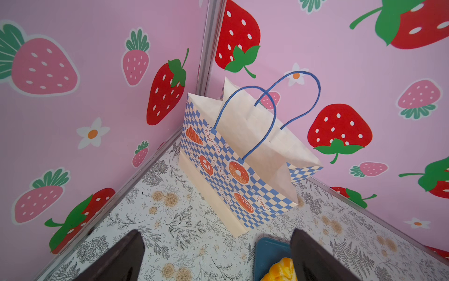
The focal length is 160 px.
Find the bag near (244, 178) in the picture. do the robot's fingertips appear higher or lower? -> lower
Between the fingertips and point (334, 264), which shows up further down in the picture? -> point (334, 264)
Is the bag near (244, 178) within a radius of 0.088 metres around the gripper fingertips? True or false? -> false
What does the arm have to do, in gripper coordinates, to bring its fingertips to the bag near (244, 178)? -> 0.044 metres right / 0.087 metres down / 0.164 metres forward
